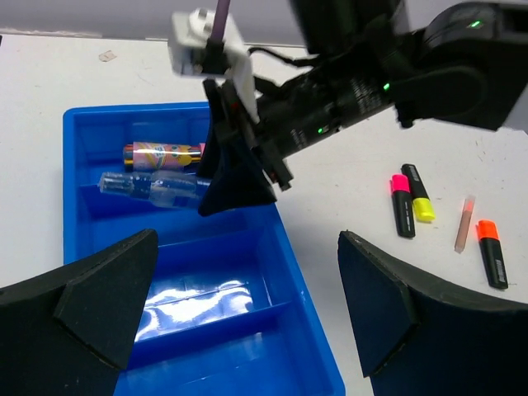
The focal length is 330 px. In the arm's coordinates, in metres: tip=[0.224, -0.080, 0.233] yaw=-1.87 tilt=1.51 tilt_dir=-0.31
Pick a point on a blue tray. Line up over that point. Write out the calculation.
Blue tray: pixel (229, 326)
Spot straight below the gripper: (204, 334)
Gap right in the picture ~ 0.024 m
Gap up in the picture ~ 0.011 m
Picture right, in the arm's axes = (cos(yaw), sin(yaw)) = (cos(-1.87), sin(-1.87)) = (-0.295, -0.956)
Picture up, in the arm's axes = (-sin(yaw), cos(yaw)) = (0.956, -0.295)
Move = gap right * picture right + gap up * picture up = 0.024 * (-0.295, -0.956) + 0.011 * (0.956, -0.295) = (0.003, -0.026) m
New position = tip + move = (0.224, -0.080) + (0.003, -0.026) = (0.227, -0.106) m
Length of the move = sqrt(0.003**2 + (-0.026)**2) = 0.026 m
Already lined up (within 0.02 m)? 0.026 >= 0.02, so no
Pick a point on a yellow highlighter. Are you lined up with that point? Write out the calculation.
Yellow highlighter: pixel (422, 206)
Spot straight below the gripper: (204, 334)
Gap right in the picture ~ 0.308 m
Gap up in the picture ~ 0.205 m
Picture right, in the arm's axes = (cos(yaw), sin(yaw)) = (cos(-1.87), sin(-1.87)) = (-0.295, -0.956)
Picture up, in the arm's axes = (-sin(yaw), cos(yaw)) = (0.956, -0.295)
Move = gap right * picture right + gap up * picture up = 0.308 * (-0.295, -0.956) + 0.205 * (0.956, -0.295) = (0.105, -0.355) m
New position = tip + move = (0.224, -0.080) + (0.105, -0.355) = (0.329, -0.435) m
Length of the move = sqrt(0.105**2 + (-0.355)**2) = 0.370 m
Lined up (within 0.02 m)? 0.370 >= 0.02, so no
